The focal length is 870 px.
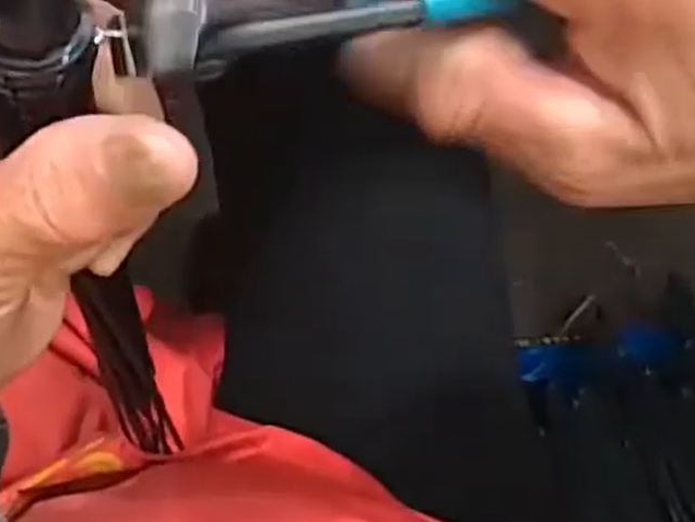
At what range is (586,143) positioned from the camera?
193 millimetres

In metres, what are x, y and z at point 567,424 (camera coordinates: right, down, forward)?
(0.234, 0.171, 1.026)

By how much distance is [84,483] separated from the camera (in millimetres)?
422

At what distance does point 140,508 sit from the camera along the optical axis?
14.47 inches

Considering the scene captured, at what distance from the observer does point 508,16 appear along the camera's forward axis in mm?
193

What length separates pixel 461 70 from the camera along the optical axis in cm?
19.7

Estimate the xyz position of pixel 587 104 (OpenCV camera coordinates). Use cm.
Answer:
(5.0, -3.4, 19.0)

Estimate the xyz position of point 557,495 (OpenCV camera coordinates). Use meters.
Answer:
(0.221, 0.246, 1.029)

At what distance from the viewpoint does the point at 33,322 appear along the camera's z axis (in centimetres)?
22.1

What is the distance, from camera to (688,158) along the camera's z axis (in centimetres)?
19.6

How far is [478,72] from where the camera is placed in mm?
196

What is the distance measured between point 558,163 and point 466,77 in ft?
0.090

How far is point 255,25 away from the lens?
0.172 m
